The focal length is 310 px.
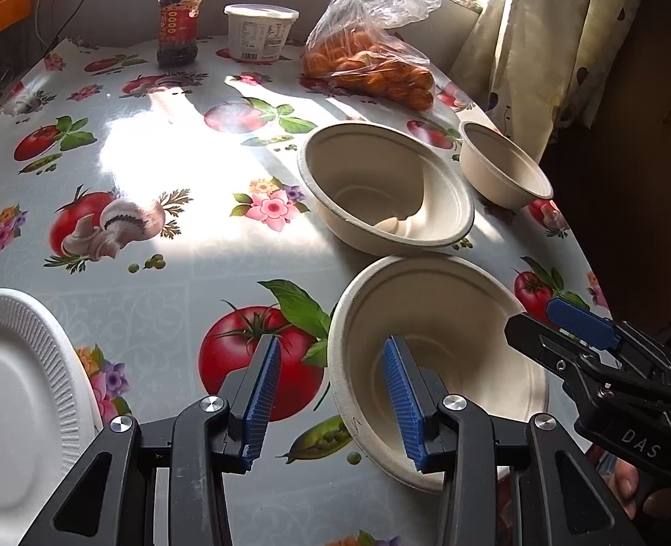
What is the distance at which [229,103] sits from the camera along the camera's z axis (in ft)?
1.000

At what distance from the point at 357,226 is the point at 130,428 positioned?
14.2cm

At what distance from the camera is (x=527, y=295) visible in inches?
9.79

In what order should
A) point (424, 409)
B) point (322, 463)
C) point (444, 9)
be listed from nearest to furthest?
point (424, 409) → point (322, 463) → point (444, 9)

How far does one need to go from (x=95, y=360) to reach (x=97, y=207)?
12.4 centimetres

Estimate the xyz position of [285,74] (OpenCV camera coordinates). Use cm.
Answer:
(-7.2, -28.9, 38.8)

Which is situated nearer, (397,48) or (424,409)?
(424,409)

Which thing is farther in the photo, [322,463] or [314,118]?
[314,118]

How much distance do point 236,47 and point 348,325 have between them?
18.46 inches

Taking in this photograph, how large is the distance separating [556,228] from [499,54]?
0.396 meters

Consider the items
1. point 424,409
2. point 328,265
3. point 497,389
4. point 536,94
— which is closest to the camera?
point 424,409

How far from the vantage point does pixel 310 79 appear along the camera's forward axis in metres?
0.395

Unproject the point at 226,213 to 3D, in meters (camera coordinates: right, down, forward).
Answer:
(-0.079, -0.043, 0.215)

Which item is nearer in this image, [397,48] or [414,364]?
[414,364]

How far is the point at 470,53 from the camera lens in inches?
22.98

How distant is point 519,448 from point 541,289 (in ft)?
0.823

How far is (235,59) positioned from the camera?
0.397m

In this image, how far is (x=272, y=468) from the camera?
0.133 m

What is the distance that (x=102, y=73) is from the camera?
0.309 m

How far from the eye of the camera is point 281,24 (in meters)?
0.353

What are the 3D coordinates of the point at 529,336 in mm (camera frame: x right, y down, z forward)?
(97, 32, 133)

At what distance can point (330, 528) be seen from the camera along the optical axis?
0.393ft

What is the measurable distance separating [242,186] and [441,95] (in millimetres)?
418
